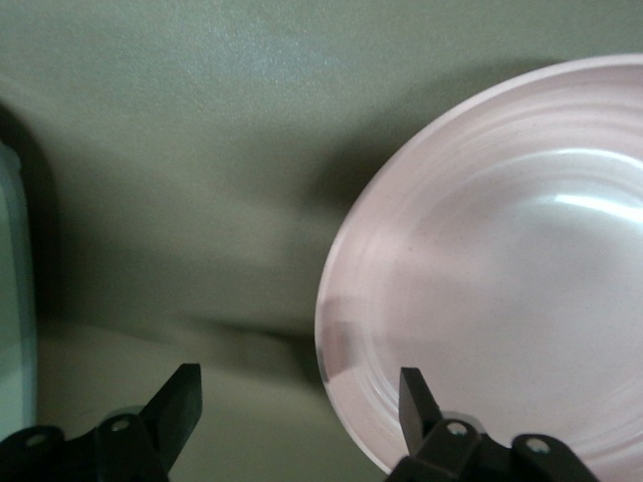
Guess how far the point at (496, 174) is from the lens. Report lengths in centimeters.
15.5 cm
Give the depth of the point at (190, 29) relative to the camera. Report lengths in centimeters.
14.4 cm
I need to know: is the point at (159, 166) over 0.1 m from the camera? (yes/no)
Yes
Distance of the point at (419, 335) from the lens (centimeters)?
18.0 cm
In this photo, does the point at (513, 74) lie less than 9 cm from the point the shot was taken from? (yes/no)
No
